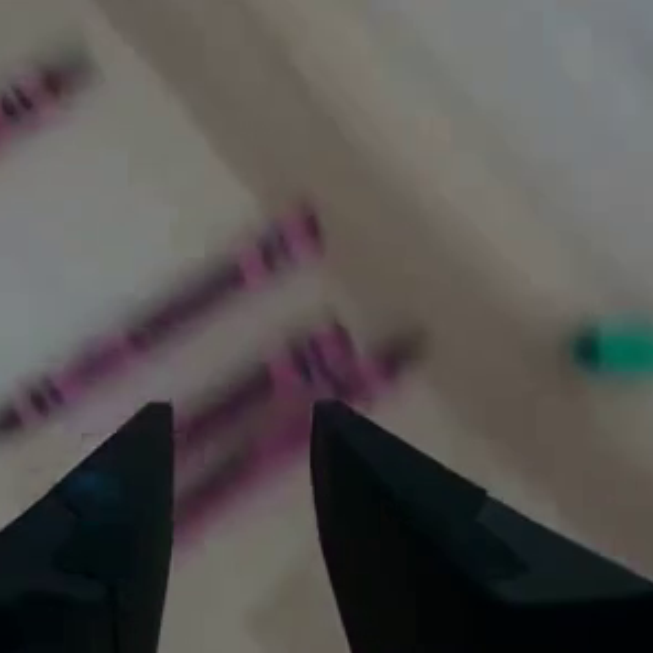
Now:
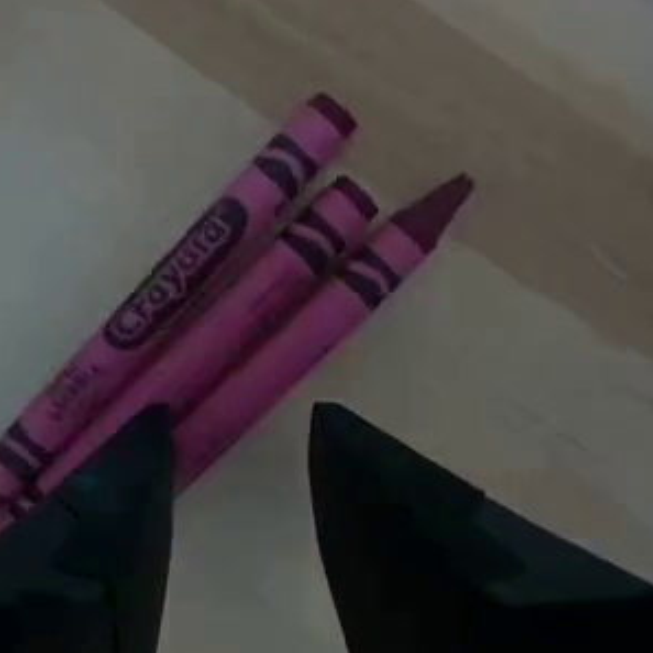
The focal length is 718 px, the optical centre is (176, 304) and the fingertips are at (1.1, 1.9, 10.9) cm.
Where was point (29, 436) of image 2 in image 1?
[56, 390]
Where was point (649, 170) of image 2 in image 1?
[516, 326]
